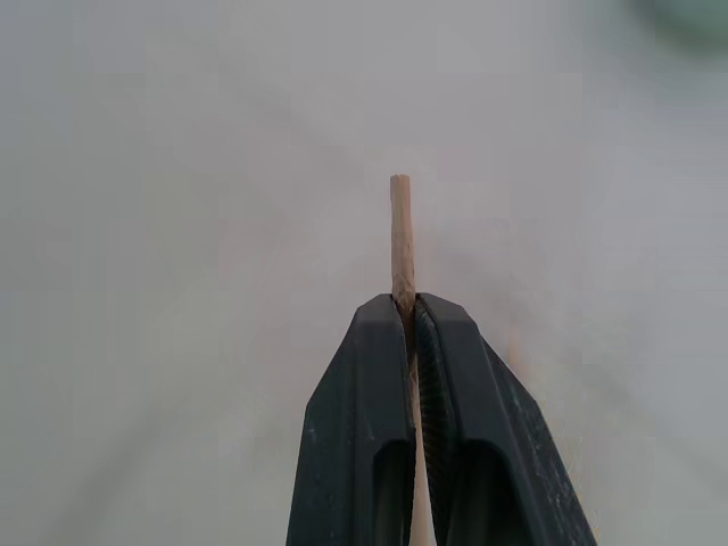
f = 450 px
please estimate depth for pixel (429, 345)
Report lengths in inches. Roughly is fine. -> 3 in
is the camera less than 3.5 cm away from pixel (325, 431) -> no
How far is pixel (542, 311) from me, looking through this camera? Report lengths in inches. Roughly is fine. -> 8 in
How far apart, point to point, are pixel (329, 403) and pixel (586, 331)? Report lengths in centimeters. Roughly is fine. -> 16 cm
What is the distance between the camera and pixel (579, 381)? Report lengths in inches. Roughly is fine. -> 7 in
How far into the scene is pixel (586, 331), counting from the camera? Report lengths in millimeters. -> 194 mm
